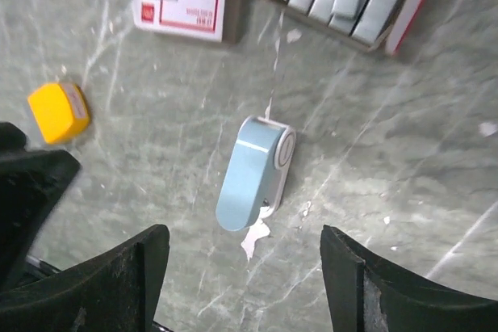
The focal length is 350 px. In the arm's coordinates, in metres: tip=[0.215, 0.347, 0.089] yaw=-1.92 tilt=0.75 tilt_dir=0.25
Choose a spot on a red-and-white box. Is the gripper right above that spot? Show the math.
Red-and-white box: pixel (187, 18)
Going straight down, the gripper lands at: (310, 190)
Offset right in the picture ≈ -0.075 m
Offset up in the picture ≈ 0.103 m
Picture right, in the arm's axes = (cos(yaw), sin(yaw)) = (cos(-1.92), sin(-1.92)) = (-0.342, -0.940)
Picture up, in the arm's axes = (-sin(yaw), cos(yaw)) = (0.940, -0.342)
Move = offset right × picture right + offset up × picture up = -0.075 × (-0.342, -0.940) + 0.103 × (0.940, -0.342) = (0.122, 0.035) m
New position = tip + move = (0.215, 0.347) + (0.122, 0.035) = (0.337, 0.382) m
Length of the move = √(0.122² + 0.035²) = 0.127 m
Lined up (within 0.02 m)? 0.127 ≥ 0.02, so no
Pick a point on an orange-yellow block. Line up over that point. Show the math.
Orange-yellow block: pixel (57, 101)
Going straight down, the gripper lands at: (310, 190)
Offset right in the picture ≈ -0.206 m
Offset up in the picture ≈ 0.054 m
Picture right, in the arm's axes = (cos(yaw), sin(yaw)) = (cos(-1.92), sin(-1.92)) = (-0.342, -0.940)
Picture up, in the arm's axes = (-sin(yaw), cos(yaw)) = (0.940, -0.342)
Move = offset right × picture right + offset up × picture up = -0.206 × (-0.342, -0.940) + 0.054 × (0.940, -0.342) = (0.121, 0.175) m
New position = tip + move = (0.215, 0.347) + (0.121, 0.175) = (0.336, 0.522) m
Length of the move = √(0.121² + 0.175²) = 0.213 m
Lined up before moving (within 0.02 m)? 0.213 ≥ 0.02, so no
